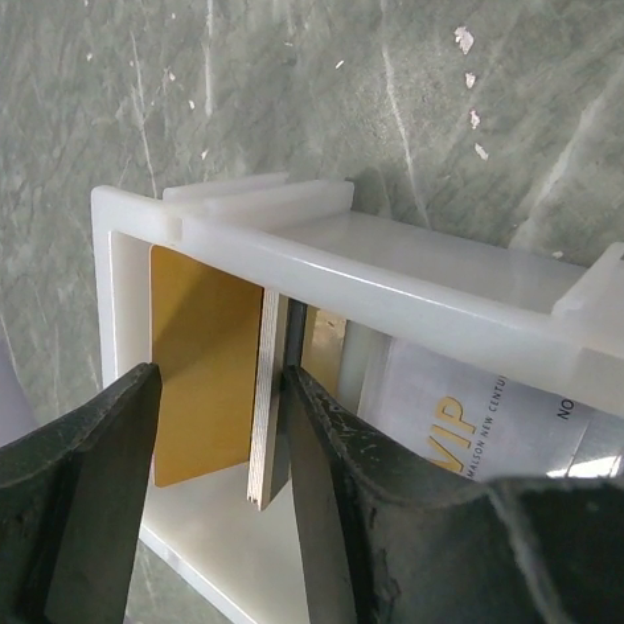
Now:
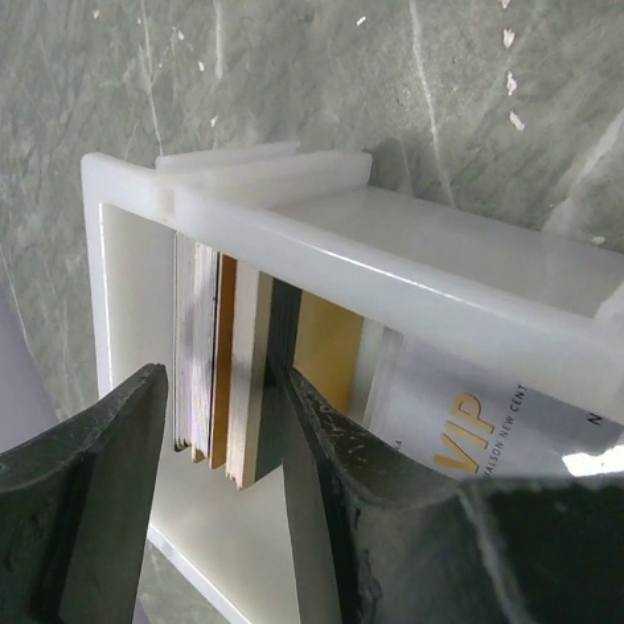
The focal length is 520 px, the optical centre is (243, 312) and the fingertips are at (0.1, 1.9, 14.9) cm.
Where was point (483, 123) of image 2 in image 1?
[452, 154]
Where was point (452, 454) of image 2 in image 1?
[439, 455]
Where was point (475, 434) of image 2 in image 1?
[458, 435]
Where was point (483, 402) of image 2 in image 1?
[464, 404]
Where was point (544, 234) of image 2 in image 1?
[510, 250]
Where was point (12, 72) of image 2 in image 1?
[4, 110]
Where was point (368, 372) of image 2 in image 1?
[356, 381]
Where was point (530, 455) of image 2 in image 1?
[510, 452]
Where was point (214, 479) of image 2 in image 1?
[214, 492]
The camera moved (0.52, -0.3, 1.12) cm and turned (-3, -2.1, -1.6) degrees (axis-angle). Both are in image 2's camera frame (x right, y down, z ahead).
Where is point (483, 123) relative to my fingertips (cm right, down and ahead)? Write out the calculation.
In image 1: (452, 154)
Lens distortion: small
Without the rotation = (452, 154) rotated by (3, 2.1, 1.6) degrees = (483, 127)
Parallax in y = 127 - 123 = 4 px, too small to triangulate
Depth ≈ 13.5 cm
Right of the camera = (x - centre x) × depth / focal length = (483 - 243) × 13.5 / 520 = 6.2 cm
Down from the camera = (y - centre y) × depth / focal length = (123 - 312) × 13.5 / 520 = -4.9 cm
From the fingertips = (right, down, depth) - fingertips = (6.2, -4.9, 13.5) - (0.1, 1.9, 14.9) = (6.1, -6.8, -1.4) cm
Between the fingers? no
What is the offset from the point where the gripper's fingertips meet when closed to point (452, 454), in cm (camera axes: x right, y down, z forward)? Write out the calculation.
In image 1: (439, 455)
Lens distortion: small
Without the rotation = (439, 455) rotated by (3, 2.1, 1.6) degrees = (455, 434)
Parallax in y = 434 - 454 = -20 px
Pixels from centre = 434 - 312 = 122 px
Depth = (focal length × move down - pixels from centre × move ahead) / parallax = (520 × (-0.3) - 122 × 1.12) / (-20) = (-156 - 136.64) / (-20) = -292.64 / (-20) = 14.6 cm
Right of the camera = (x - centre x) × depth / focal length = (452 - 243) × 14.6 / 520 = 5.9 cm
Down from the camera = (y - centre y) × depth / focal length = (454 - 312) × 14.6 / 520 = 4.0 cm
From the fingertips = (right, down, depth) - fingertips = (5.9, 4.0, 14.6) - (0.1, 1.9, 14.9) = (5.8, 2.1, -0.3) cm
Between the fingers? no
